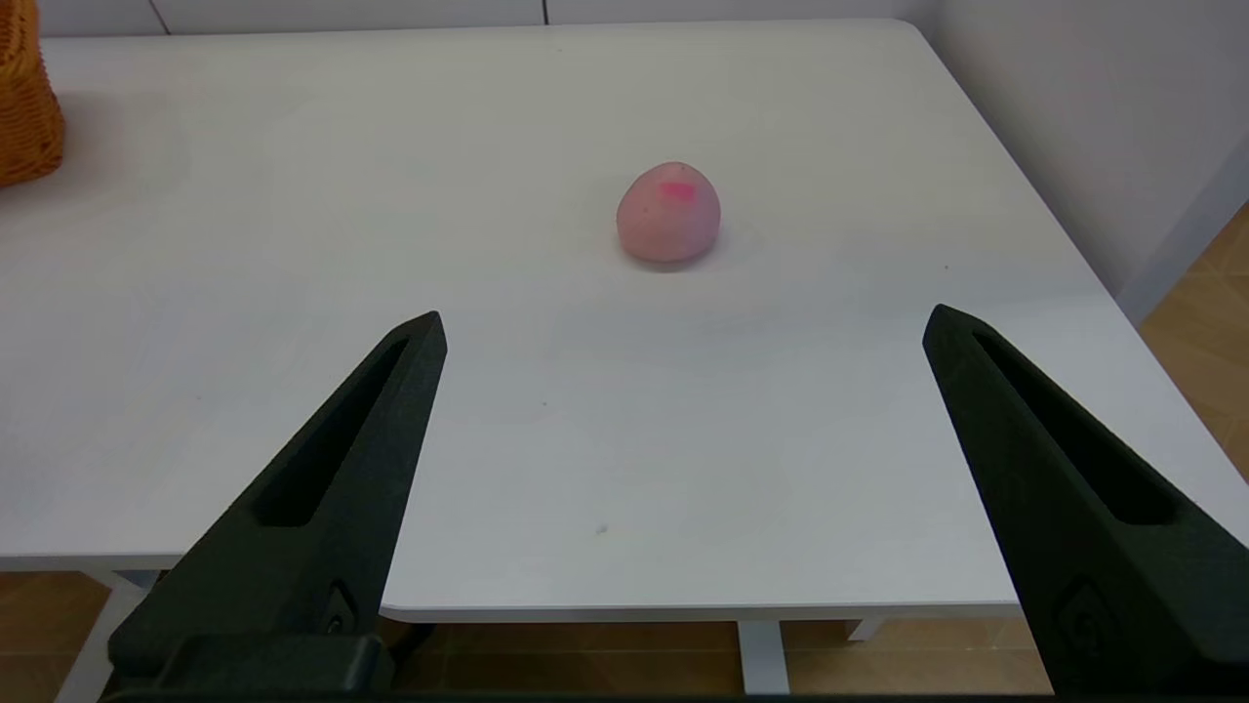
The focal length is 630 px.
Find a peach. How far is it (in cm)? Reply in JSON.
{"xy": [668, 214], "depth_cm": 35.9}
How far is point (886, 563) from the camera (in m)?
0.26
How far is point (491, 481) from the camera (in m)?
0.29
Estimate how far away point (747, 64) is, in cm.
57.4
